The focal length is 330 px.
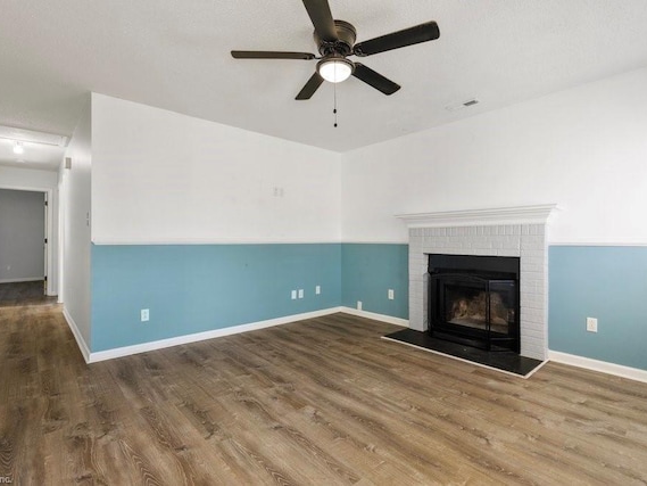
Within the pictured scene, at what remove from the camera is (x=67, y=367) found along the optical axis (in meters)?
3.09

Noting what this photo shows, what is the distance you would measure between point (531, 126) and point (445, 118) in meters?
0.89

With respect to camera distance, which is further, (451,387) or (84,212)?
(84,212)

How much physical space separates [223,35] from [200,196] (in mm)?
1942

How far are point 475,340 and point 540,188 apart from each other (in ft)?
5.53

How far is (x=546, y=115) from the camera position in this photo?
3136mm

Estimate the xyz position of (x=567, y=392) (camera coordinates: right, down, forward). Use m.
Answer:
(1.85, 1.13, 2.47)

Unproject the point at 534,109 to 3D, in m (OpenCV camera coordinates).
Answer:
(2.08, -1.31, 3.21)

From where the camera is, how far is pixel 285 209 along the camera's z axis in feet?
15.3

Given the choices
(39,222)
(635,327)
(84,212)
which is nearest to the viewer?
(635,327)

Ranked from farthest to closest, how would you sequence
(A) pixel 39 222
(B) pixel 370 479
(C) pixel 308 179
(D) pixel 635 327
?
(A) pixel 39 222 → (C) pixel 308 179 → (D) pixel 635 327 → (B) pixel 370 479

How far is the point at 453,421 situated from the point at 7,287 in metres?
9.87

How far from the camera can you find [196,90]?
10.2 feet

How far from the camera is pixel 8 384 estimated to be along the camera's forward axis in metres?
2.72

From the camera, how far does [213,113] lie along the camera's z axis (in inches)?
145

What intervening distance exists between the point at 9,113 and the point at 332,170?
3923 mm

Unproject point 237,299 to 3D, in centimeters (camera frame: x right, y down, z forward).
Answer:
(-106, 70, 415)

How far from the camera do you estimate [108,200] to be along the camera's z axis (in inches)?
129

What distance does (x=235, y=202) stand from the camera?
164 inches

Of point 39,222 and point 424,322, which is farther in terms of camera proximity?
point 39,222

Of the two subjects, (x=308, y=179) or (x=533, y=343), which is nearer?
(x=533, y=343)

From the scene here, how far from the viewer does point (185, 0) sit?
1.95m

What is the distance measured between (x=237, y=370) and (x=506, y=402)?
7.10ft
